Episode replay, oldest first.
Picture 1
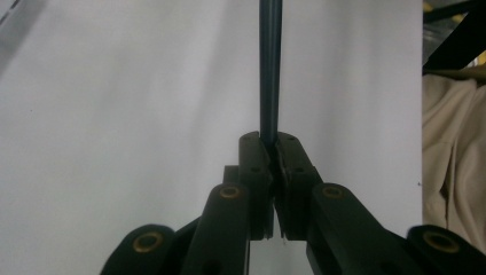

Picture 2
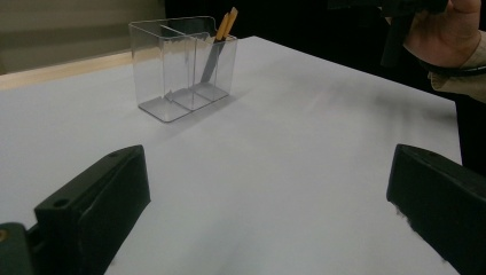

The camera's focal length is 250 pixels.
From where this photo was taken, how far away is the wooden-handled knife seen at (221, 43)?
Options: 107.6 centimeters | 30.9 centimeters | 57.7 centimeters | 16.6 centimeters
30.9 centimeters
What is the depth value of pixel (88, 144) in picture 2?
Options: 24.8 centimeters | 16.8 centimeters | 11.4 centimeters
24.8 centimeters
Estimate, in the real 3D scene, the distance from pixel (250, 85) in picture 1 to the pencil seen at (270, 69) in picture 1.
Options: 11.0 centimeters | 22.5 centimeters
11.0 centimeters
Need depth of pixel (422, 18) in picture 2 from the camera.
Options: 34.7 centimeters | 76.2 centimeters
34.7 centimeters
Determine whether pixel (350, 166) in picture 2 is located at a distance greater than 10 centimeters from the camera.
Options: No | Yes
Yes
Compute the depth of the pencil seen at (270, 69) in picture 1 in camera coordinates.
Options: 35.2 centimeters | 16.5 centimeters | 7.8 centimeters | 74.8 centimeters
7.8 centimeters
